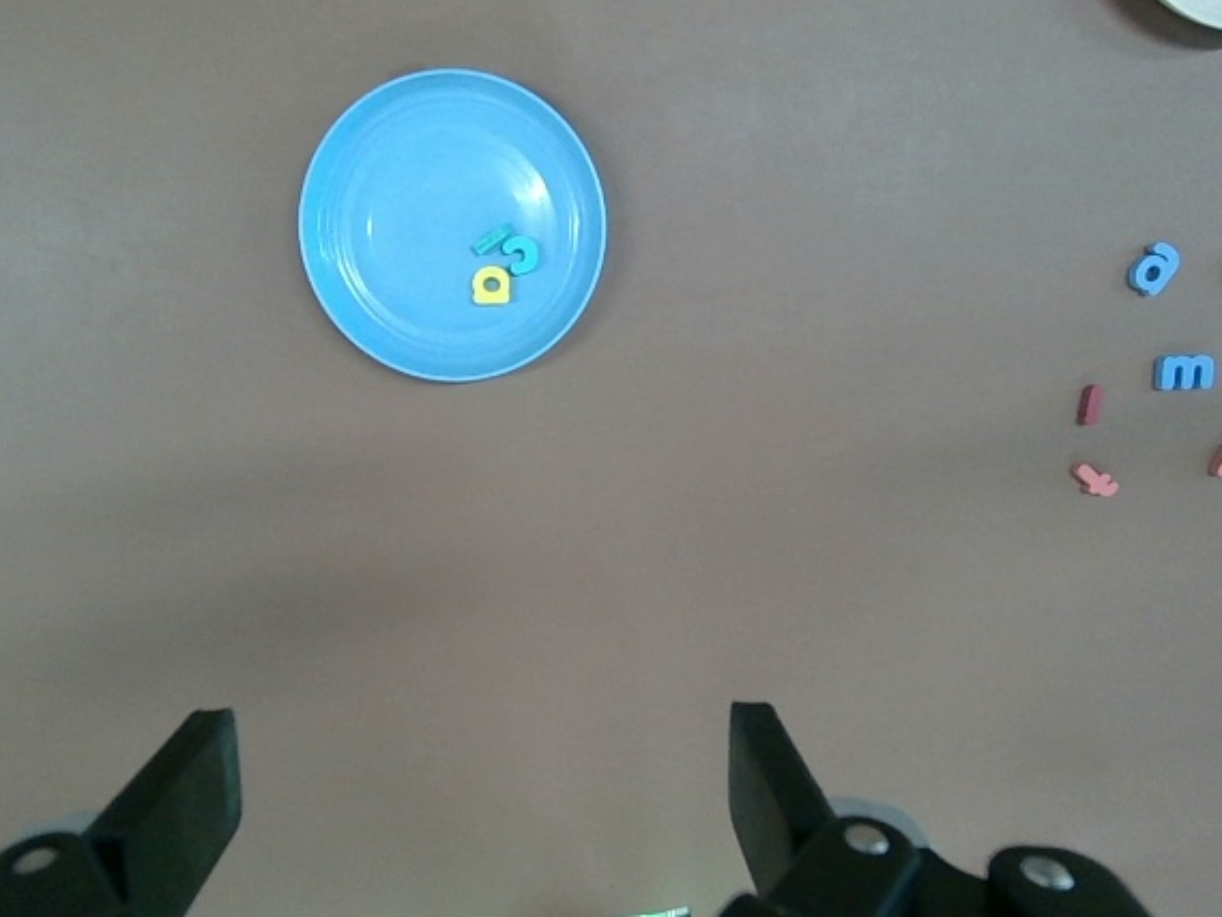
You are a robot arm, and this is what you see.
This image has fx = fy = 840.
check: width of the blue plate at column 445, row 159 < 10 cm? no
